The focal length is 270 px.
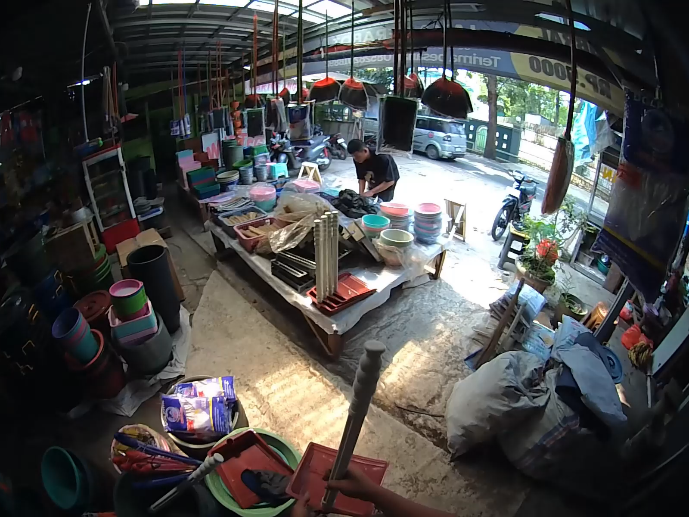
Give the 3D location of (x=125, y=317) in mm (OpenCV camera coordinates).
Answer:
(-1253, 340, 1118)

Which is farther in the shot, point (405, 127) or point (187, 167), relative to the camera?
point (187, 167)

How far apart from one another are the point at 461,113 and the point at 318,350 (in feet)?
5.94

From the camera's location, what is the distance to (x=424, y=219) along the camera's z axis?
2.12 meters

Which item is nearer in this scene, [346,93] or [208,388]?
[208,388]

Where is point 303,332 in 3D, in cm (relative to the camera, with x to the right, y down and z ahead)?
(-30.1, 54.9, 189.7)

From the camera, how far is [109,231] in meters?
2.16

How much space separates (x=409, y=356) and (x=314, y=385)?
0.66 meters

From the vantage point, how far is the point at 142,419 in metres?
0.95

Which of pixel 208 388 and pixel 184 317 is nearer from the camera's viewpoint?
pixel 208 388

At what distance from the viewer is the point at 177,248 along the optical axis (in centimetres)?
263.9

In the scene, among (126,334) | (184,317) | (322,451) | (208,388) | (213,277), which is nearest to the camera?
(322,451)

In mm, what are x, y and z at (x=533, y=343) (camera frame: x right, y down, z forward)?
(1485, 647, 1603)

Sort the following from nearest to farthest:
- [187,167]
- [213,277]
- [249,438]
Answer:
[249,438]
[213,277]
[187,167]

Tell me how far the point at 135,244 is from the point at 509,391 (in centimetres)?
281.3

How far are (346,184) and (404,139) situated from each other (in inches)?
82.22

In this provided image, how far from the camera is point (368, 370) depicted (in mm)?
353

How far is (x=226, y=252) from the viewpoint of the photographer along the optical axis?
2.66m

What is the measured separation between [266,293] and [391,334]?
1.13 metres

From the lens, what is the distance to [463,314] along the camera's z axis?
2071mm

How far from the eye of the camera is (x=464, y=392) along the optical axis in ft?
3.80

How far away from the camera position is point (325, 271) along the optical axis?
1.43m

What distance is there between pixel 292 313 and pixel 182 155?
3.00 meters
